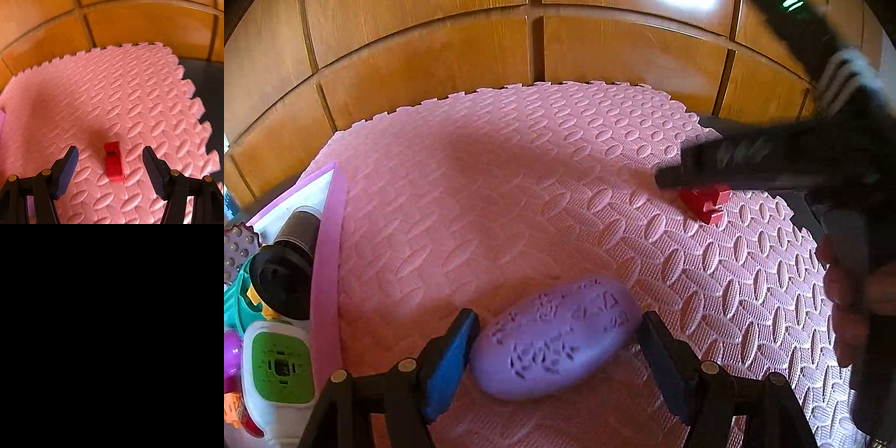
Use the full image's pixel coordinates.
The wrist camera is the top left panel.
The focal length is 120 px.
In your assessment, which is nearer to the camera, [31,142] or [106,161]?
[106,161]

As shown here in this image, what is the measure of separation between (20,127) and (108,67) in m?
0.228

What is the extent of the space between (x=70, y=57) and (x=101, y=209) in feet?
1.199

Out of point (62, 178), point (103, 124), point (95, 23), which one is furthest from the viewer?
point (95, 23)

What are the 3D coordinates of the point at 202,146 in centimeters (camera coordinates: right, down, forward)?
(11.9, 4.4, 12.7)

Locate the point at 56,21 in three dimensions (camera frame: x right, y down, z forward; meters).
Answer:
(-0.152, -0.252, 0.248)

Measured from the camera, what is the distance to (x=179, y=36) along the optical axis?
26.6cm

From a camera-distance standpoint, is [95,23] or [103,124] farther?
[95,23]

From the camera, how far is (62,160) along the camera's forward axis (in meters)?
0.088

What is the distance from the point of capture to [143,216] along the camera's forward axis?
9.5cm

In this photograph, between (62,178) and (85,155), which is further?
(85,155)

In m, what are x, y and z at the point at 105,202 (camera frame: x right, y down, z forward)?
(-0.007, 0.103, 0.112)

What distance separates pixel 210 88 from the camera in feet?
0.613

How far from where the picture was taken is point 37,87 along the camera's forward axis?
0.892 feet

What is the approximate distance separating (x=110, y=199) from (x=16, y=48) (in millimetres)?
502

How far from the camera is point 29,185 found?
0.059 m

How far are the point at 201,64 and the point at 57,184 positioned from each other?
1.210 ft

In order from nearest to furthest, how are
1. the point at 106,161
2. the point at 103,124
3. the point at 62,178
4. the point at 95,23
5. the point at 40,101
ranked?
the point at 62,178, the point at 106,161, the point at 103,124, the point at 40,101, the point at 95,23

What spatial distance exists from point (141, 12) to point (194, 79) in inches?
8.19

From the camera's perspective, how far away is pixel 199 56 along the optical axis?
0.301 m

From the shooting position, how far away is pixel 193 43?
0.887 feet

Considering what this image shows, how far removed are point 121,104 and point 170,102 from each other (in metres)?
0.077

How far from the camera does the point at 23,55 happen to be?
32.5cm
